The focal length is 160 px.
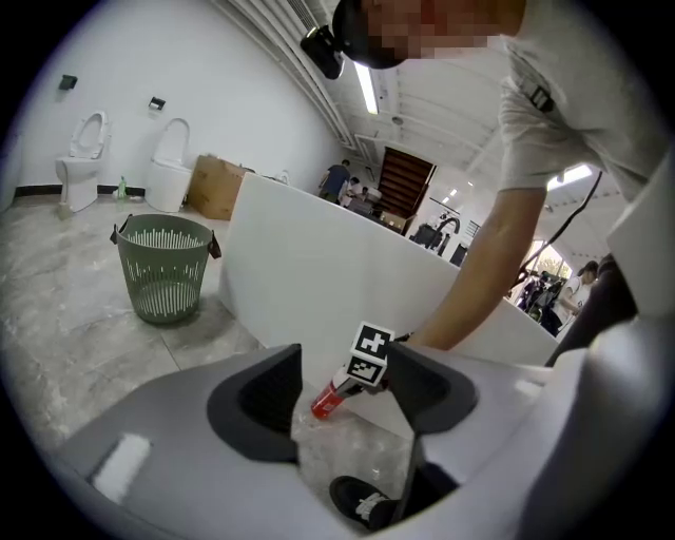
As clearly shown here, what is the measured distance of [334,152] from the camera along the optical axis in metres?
3.684

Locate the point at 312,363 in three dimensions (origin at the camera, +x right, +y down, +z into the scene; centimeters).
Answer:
(-9.0, 30.7, 45.7)

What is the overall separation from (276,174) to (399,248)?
10.292ft

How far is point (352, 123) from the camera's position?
285.9 centimetres

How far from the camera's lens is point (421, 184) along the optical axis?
11.413ft

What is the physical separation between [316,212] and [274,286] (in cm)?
25.7

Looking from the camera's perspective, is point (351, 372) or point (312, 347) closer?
point (351, 372)

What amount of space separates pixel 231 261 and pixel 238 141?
7.656 ft

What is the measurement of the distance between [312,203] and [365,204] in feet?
10.453

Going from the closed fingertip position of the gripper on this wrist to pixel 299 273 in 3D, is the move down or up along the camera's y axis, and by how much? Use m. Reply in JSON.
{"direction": "up", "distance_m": 0.035}

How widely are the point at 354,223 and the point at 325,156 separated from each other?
4.122 m

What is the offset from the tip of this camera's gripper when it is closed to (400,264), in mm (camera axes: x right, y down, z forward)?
(120, -60, 223)

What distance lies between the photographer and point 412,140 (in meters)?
2.643

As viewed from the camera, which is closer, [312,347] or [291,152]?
[312,347]

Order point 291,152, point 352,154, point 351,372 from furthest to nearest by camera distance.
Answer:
point 352,154
point 291,152
point 351,372

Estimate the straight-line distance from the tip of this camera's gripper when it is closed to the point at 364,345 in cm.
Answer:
14.6

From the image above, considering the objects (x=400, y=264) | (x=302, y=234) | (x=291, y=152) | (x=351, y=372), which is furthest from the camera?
(x=291, y=152)

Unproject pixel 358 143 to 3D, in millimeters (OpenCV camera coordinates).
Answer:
(416, -3047, 3343)

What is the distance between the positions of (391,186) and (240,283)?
456.4 centimetres

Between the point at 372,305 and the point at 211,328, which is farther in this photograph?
the point at 211,328

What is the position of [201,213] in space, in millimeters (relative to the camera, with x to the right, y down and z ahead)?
(-1535, -593, 1376)

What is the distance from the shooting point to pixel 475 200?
2.469 metres

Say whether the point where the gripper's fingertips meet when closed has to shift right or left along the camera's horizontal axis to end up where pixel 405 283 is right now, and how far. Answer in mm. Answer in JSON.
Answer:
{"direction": "right", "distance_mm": 133}

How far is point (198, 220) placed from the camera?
4.042 feet

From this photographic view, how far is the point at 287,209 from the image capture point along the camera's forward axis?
419 millimetres

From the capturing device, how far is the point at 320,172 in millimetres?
3666

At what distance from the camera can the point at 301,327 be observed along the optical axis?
17.80 inches
